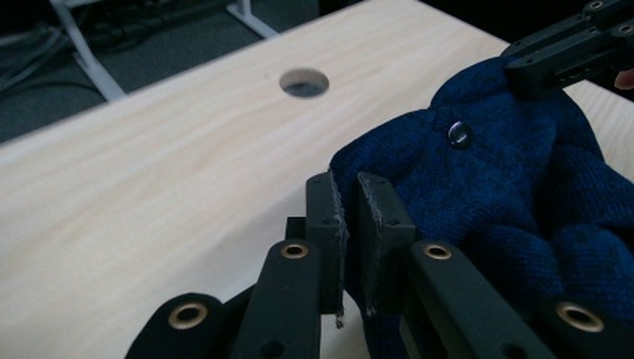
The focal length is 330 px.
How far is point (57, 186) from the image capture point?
0.23 m

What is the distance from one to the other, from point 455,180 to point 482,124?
0.05 m

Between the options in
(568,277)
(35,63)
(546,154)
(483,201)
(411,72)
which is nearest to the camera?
(568,277)

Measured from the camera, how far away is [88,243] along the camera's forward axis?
207 mm

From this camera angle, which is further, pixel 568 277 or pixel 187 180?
pixel 187 180

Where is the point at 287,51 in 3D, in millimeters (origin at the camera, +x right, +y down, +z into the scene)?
(-32, -140, 354)

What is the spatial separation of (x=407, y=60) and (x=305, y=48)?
114mm

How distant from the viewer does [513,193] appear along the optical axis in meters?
0.12

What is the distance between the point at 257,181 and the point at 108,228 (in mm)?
104

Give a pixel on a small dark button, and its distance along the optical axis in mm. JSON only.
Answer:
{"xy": [458, 135], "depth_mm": 140}

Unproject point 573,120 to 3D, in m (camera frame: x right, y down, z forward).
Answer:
(0.131, -0.030, 0.165)

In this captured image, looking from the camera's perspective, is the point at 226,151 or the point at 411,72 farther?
the point at 411,72

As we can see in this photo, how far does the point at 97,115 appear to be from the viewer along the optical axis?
27.6 cm

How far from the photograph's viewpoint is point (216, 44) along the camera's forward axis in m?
1.54

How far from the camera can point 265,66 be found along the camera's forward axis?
1.100 feet

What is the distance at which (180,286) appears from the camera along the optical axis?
195 mm

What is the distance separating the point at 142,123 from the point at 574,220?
29.6cm

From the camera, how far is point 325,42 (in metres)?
0.37
